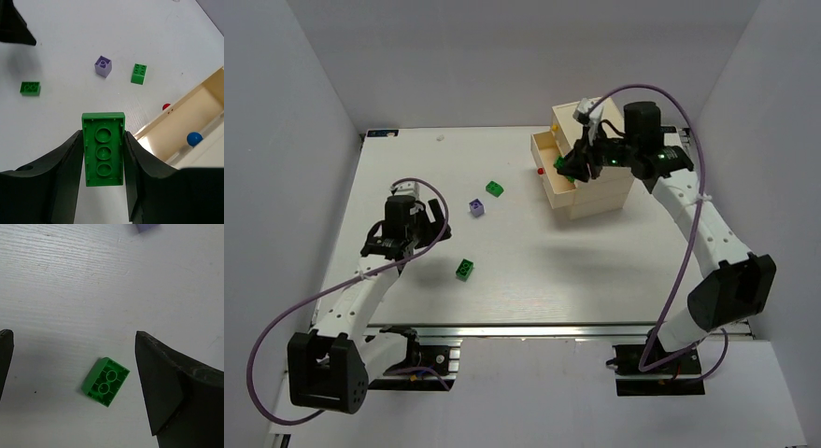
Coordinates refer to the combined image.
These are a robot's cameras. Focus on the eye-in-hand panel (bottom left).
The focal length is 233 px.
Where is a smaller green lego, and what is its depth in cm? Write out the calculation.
Location: (104, 381)
Edge pixels: (93, 398), (115, 362)
Size in pixels = sqrt((115 - 93)^2 + (398 - 362)^2) = 42 px
Real size ≈ 4.7 cm
Depth = focal length * real size / size in pixels = 233 * 4.7 / 42 = 26.1 cm
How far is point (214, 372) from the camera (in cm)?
8.2
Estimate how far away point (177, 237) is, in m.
0.285
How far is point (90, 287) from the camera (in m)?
0.261
